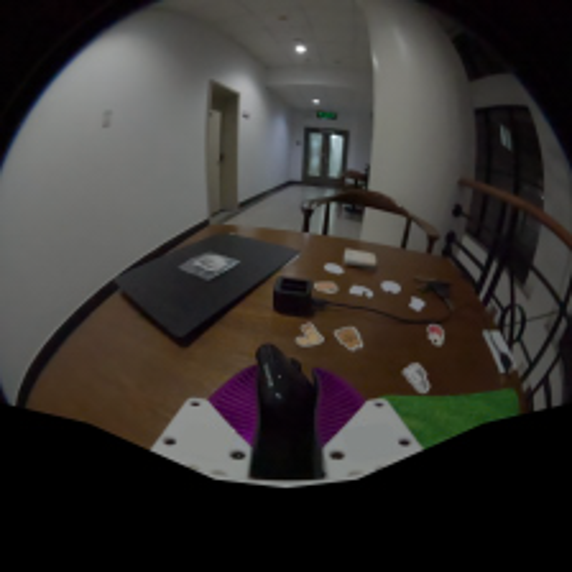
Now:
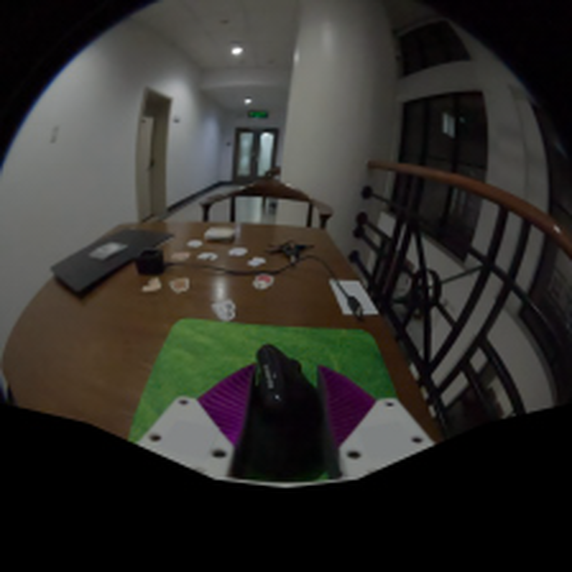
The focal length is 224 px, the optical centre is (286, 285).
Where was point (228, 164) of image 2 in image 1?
[298, 164]
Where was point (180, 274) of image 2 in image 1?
[339, 319]
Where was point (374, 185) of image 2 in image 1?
[463, 203]
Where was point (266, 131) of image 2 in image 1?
[336, 133]
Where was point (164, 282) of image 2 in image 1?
[326, 331]
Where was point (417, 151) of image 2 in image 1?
[483, 164]
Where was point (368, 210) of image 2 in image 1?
[457, 229]
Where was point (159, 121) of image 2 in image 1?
[227, 115]
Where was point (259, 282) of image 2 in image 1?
[432, 335]
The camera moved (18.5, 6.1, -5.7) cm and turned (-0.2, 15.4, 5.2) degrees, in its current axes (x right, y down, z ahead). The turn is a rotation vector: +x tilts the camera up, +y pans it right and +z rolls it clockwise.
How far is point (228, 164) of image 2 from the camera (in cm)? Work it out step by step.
In image 1: (298, 164)
Lens distortion: too large to triangulate
Depth by eye ≈ 569.2 cm
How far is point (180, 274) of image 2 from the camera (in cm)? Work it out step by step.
In image 1: (339, 319)
Lens distortion: too large to triangulate
Depth by eye ≈ 36.5 cm
